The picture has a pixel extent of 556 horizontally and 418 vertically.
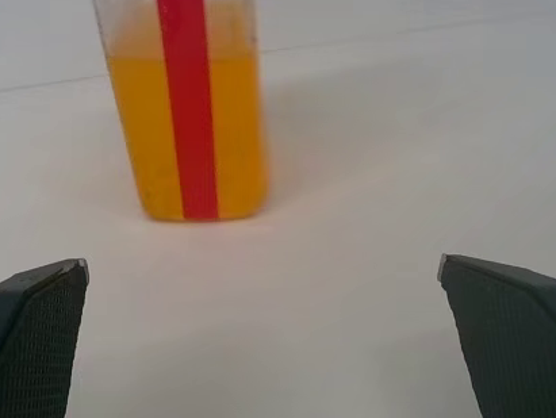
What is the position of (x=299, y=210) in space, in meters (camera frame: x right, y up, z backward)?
(0.007, -0.001, -0.188)

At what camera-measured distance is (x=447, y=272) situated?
10.5 centimetres

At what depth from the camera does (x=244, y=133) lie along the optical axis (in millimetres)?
174

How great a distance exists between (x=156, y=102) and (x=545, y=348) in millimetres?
127

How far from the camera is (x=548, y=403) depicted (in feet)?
0.240

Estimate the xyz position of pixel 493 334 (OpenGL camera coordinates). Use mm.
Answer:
(34, -20, -87)

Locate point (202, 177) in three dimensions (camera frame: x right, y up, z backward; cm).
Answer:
(-2.5, 1.0, -17.9)

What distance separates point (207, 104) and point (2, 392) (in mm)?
119

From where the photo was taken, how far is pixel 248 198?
18.6 centimetres

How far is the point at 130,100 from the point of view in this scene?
164mm

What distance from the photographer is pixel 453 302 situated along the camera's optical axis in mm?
102

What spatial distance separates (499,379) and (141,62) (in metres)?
0.125

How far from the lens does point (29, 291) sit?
0.239 feet

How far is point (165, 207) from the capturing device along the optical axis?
0.183m

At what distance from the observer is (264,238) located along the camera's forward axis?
17.8 centimetres

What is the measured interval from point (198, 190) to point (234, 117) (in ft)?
0.092
